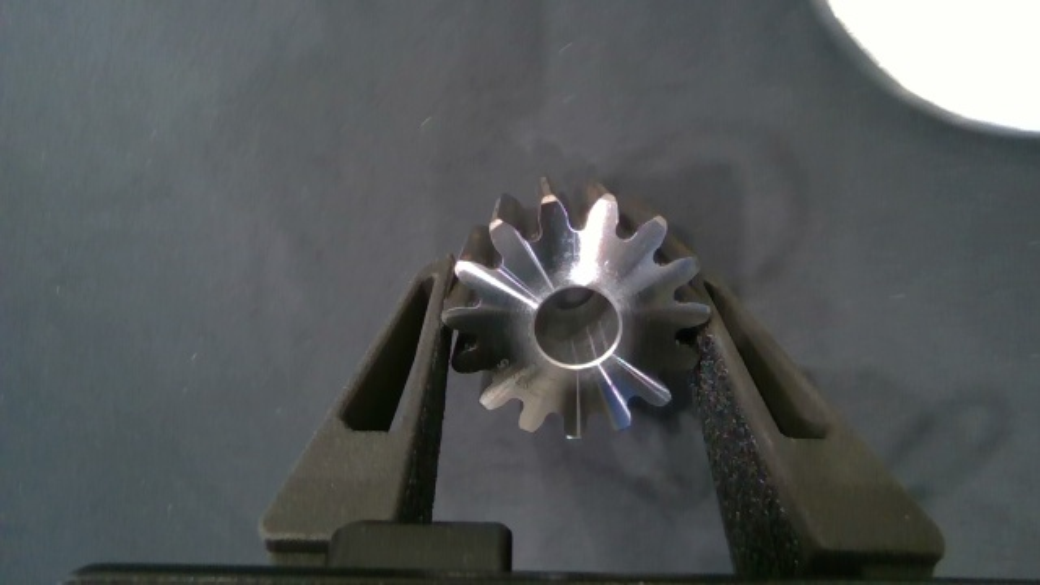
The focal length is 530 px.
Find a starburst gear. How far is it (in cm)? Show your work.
Location: (608, 324)
Opposite edges: (465, 260), (682, 368)
Apparent span = √((682 - 465)² + (368 - 260)²) = 242 px
Real span ≈ 4.7 cm
Depth = focal length · real span / apparent span = 530 · 4.7 / 242 = 10.3 cm
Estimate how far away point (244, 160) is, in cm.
16.7
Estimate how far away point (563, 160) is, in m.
0.152
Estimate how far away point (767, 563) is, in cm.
7.5
